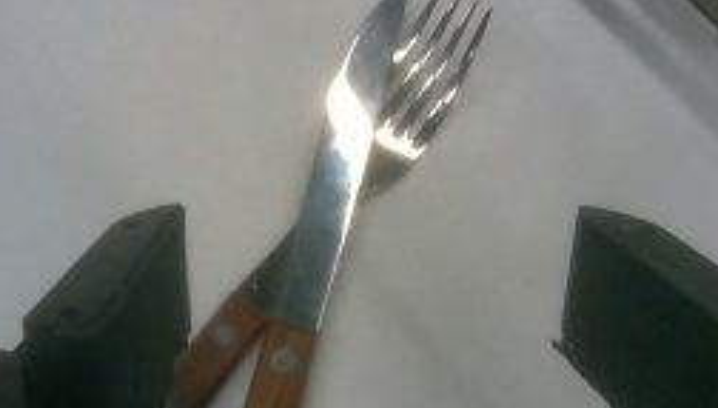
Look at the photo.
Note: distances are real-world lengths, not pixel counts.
<question>Let me check the distance from the spot at pixel (x=414, y=312) to the spot at pixel (x=465, y=246).</question>
<answer>2.4 centimetres</answer>
<question>Let me check the distance from the spot at pixel (x=69, y=12) to the spot at pixel (x=383, y=275).</question>
<answer>13.6 centimetres</answer>
<question>Let me check the distance from the spot at pixel (x=24, y=169) to the spot at pixel (x=508, y=278).</question>
<answer>15.0 centimetres</answer>
<question>How far from the camera would you say the spot at pixel (x=383, y=275) is?</question>
<answer>17.6 centimetres</answer>
